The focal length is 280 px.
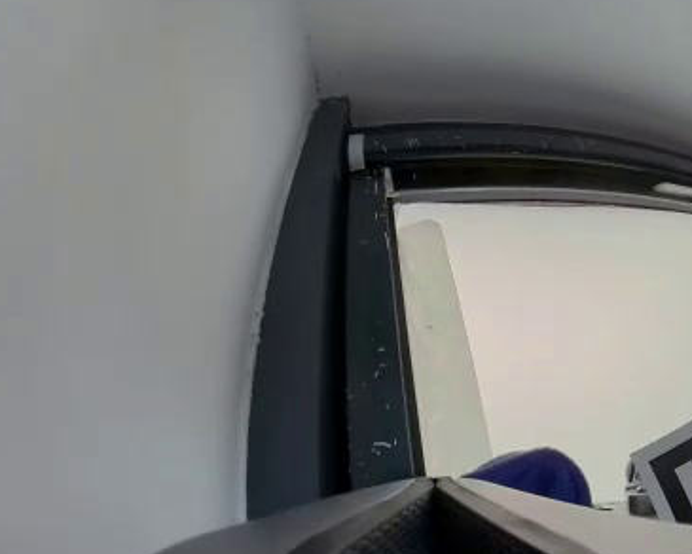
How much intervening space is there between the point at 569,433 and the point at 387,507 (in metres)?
0.222

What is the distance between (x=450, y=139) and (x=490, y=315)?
0.616 feet

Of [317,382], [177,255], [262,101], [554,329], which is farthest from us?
[554,329]

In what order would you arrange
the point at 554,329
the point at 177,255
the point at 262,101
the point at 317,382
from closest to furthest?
the point at 177,255, the point at 317,382, the point at 262,101, the point at 554,329

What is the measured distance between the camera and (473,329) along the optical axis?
0.258m

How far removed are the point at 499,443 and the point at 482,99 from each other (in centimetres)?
42.8

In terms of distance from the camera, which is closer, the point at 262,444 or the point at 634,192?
the point at 262,444

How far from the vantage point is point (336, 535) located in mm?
54

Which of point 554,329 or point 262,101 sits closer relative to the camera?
point 262,101

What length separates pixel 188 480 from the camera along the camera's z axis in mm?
85

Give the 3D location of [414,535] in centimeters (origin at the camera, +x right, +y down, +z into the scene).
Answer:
(1.7, 8.4, 6.8)

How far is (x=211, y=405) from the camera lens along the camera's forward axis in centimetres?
11.2

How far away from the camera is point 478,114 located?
1.202 ft

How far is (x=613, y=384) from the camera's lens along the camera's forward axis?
18.6 cm

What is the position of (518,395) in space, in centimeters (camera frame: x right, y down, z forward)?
(15.2, 10.4, 20.8)

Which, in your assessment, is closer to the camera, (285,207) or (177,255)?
(177,255)

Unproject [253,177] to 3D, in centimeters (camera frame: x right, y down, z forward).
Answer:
(-5.9, -6.2, 18.6)

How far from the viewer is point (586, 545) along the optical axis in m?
0.030

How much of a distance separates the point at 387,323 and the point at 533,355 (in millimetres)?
164

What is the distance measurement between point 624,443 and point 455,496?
24.3 cm

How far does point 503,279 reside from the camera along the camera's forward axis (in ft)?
0.939

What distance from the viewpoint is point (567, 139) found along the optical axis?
0.840ft

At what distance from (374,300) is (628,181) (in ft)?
1.136
